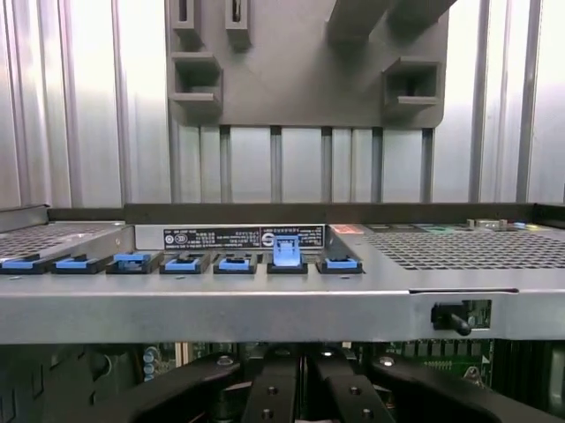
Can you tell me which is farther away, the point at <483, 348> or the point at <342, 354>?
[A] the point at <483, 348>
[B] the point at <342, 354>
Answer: [A]
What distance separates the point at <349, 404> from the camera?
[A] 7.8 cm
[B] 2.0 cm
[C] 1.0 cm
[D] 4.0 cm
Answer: [A]
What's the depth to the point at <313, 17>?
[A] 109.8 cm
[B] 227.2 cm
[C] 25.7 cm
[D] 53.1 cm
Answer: [C]
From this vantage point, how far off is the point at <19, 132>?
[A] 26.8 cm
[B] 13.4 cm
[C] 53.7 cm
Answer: [A]
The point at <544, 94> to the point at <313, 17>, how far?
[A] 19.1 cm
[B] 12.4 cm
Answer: [A]
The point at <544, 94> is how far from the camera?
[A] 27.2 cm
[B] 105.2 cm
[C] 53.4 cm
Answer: [A]
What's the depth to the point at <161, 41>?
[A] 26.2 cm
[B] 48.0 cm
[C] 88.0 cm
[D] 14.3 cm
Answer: [A]
